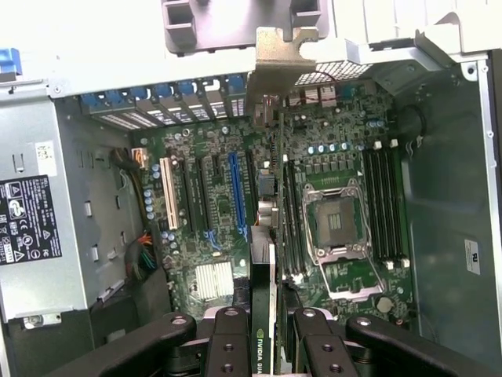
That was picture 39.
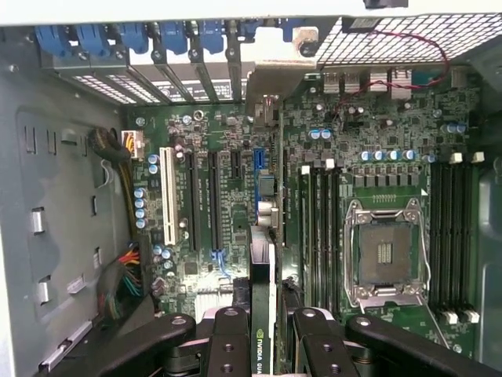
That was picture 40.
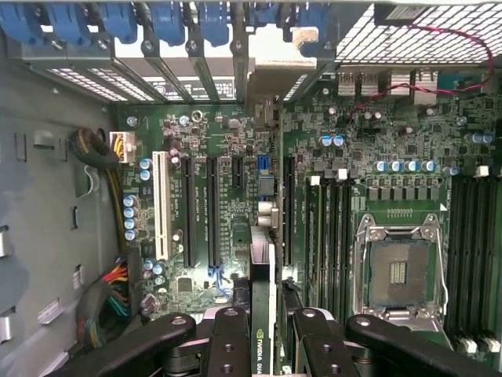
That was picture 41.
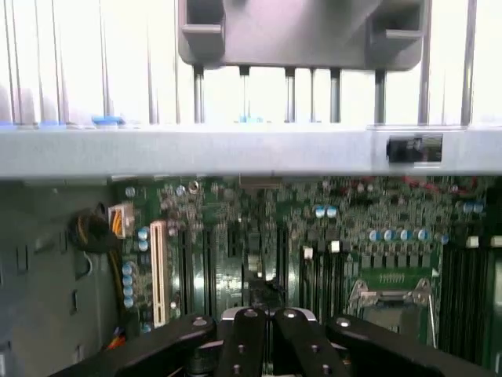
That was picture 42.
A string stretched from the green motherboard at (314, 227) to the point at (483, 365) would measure 20 centimeters.
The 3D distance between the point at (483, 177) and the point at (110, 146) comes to 29 centimeters.
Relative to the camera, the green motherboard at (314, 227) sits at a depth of 26 centimeters.
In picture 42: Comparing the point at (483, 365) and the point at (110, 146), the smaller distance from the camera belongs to the point at (110, 146).
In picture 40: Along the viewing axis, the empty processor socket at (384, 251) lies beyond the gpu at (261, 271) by 16 centimeters.
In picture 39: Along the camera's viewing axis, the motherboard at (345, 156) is 38 centimeters out.
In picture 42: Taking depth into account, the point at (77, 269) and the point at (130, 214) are 6 centimeters apart.
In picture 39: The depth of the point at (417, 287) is 39 centimeters.
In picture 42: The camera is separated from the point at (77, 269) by 21 centimeters.
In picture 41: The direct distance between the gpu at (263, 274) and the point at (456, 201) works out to 21 centimeters.
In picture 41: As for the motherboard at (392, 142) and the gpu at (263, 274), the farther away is the motherboard.
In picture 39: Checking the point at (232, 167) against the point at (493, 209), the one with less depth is the point at (493, 209).
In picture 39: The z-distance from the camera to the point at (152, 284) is 32 centimeters.
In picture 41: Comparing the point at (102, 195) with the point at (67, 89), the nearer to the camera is the point at (67, 89).
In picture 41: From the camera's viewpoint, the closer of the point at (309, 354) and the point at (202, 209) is the point at (309, 354).
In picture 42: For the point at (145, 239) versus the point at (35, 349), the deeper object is the point at (145, 239).
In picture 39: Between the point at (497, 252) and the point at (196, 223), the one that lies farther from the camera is the point at (196, 223).
